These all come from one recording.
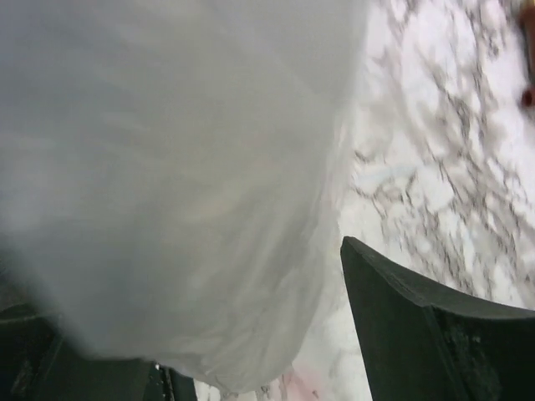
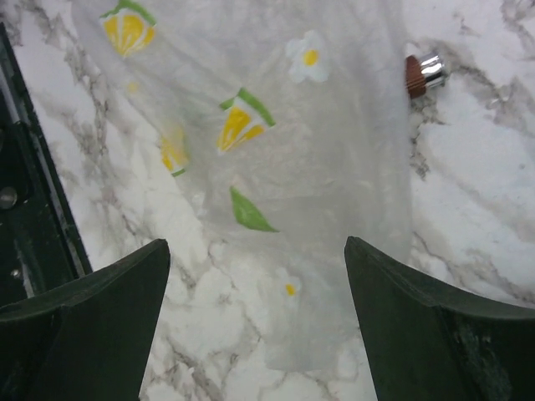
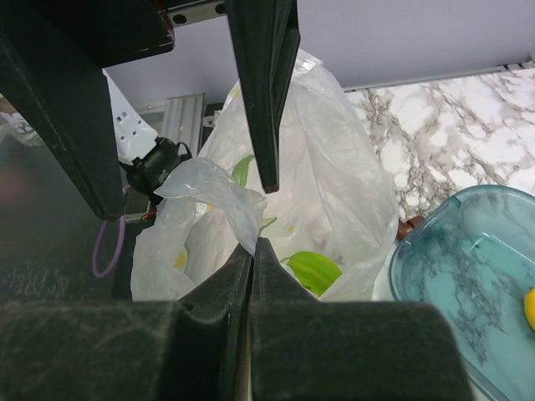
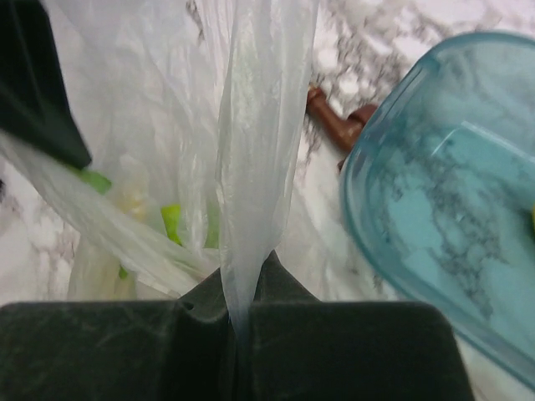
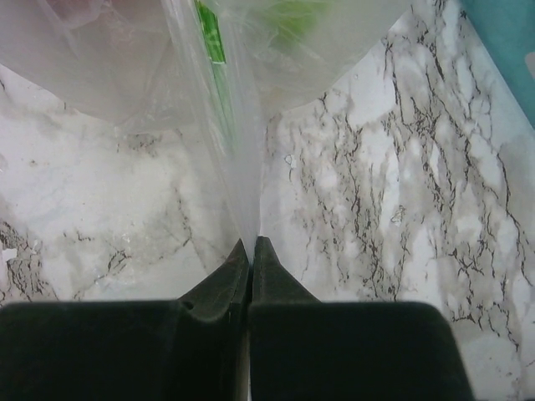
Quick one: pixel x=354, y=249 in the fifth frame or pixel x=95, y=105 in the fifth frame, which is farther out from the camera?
pixel x=354, y=249 in the fifth frame
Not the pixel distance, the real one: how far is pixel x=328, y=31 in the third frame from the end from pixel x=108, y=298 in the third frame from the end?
649mm
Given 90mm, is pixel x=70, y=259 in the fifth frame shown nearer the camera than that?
no
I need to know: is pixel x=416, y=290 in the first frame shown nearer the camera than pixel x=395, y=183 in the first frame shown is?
yes
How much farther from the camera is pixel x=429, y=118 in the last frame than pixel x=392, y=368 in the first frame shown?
90mm
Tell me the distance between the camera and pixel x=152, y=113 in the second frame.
294mm
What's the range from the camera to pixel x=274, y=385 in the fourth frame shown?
29mm
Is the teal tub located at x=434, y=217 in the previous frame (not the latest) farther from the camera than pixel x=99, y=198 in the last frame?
yes
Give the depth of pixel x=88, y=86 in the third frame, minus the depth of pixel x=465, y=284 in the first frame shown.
-151mm
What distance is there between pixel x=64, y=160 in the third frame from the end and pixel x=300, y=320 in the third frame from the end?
119mm
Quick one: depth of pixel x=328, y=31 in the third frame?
664mm
